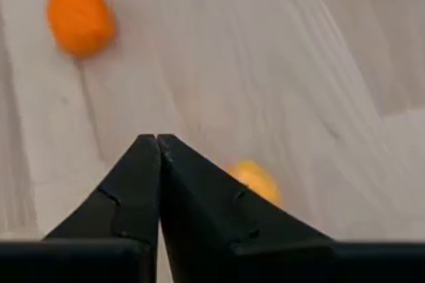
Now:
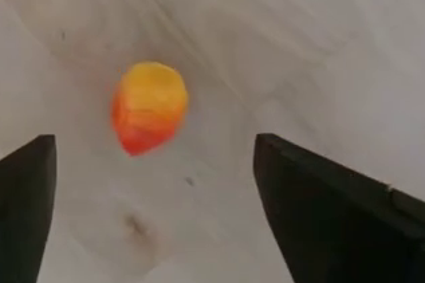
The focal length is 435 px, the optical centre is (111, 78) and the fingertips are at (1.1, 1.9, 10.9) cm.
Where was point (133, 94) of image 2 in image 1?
[241, 174]
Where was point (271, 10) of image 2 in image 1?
[366, 170]
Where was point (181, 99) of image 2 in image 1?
[275, 195]
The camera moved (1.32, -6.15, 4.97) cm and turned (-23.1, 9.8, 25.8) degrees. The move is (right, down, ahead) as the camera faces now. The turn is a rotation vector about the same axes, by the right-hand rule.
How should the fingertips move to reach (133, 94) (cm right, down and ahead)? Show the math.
Match in image 1: (241, 174)
Lens distortion: small
Without the rotation = (241, 174) rotated by (23.1, -9.8, -25.8) degrees = (155, -47)
Disparity in y = -47 − 94 = -141 px
Pixels from centre = -47 − 78 = -125 px
Depth = (focal length × move down − pixels from centre × move ahead) / disparity = (435 × (-6.15) − (-125) × 4.97) / (-141) = (-2675.25 − (-621.25)) / (-141) = -2054 / (-141) = 14.6 cm
Right of the camera = (x − centre x) × depth / focal length = (133 − 111) × 14.6 / 435 = 0.7 cm
Down from the camera = (y − centre y) × depth / focal length = (94 − 78) × 14.6 / 435 = 0.5 cm
From the fingertips = (right, down, depth) − fingertips = (0.7, 0.5, 14.6) − (1.1, 1.9, 10.9) = (-0.4, -1.4, 3.7) cm
Between the fingers? no
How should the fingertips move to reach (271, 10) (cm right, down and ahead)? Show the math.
Match in image 1: (366, 170)
Lens distortion: small
Without the rotation = (366, 170) rotated by (23.1, -9.8, -25.8) degrees = (260, -103)
Disparity in y = -103 − 10 = -113 px
Pixels from centre = -103 − 78 = -181 px
Depth = (focal length × move down − pixels from centre × move ahead) / disparity = (435 × (-6.15) − (-181) × 4.97) / (-113) = (-2675.25 − (-899.57)) / (-113) = -1775.68 / (-113) = 15.7 cm
Right of the camera = (x − centre x) × depth / focal length = (271 − 111) × 15.7 / 435 = 5.8 cm
Down from the camera = (y − centre y) × depth / focal length = (10 − 78) × 15.7 / 435 = -2.5 cm
From the fingertips = (right, down, depth) − fingertips = (5.8, -2.5, 15.7) − (1.1, 1.9, 10.9) = (4.7, -4.4, 4.8) cm
Between the fingers? no
